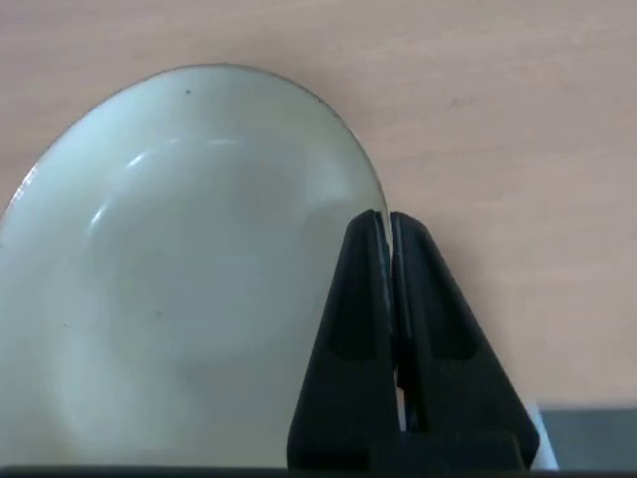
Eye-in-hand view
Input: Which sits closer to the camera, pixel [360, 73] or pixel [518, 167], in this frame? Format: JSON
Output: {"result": "pixel [518, 167]"}
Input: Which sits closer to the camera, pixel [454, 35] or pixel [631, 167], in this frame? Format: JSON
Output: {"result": "pixel [631, 167]"}
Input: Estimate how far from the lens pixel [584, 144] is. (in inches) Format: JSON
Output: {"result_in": 6.7}
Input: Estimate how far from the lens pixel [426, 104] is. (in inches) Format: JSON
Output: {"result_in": 7.5}
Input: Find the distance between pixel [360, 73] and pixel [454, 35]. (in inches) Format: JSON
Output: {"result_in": 1.8}
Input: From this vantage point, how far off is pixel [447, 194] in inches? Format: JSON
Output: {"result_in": 7.2}
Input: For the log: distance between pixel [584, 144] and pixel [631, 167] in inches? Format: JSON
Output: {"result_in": 0.8}
